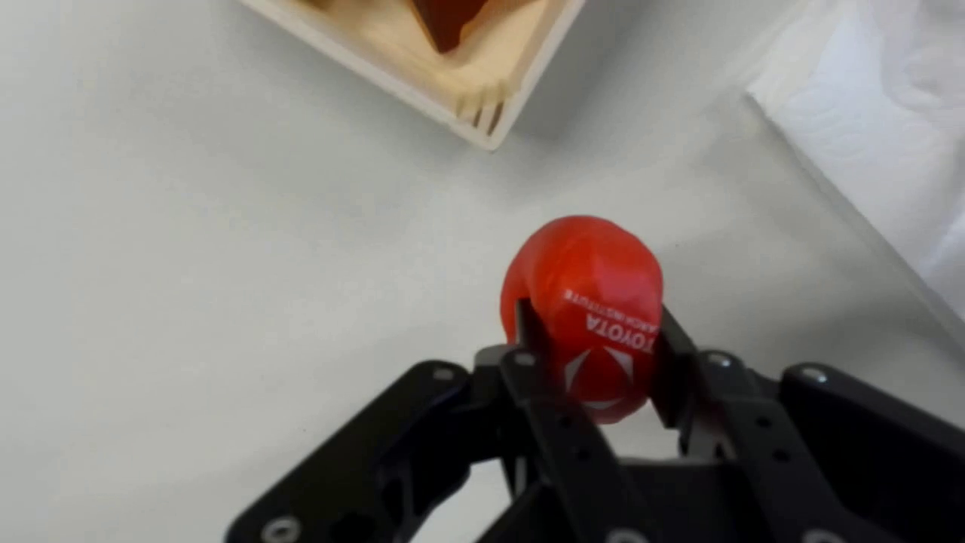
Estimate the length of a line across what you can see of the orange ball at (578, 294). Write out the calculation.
Physical span ≈ 5.2 cm
Endpoints: (524, 244), (656, 367)
Apparent span = √((656 − 524)² + (367 − 244)²) = 180 px
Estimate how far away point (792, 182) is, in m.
0.260
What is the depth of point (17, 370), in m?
0.291
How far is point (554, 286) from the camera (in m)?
0.144
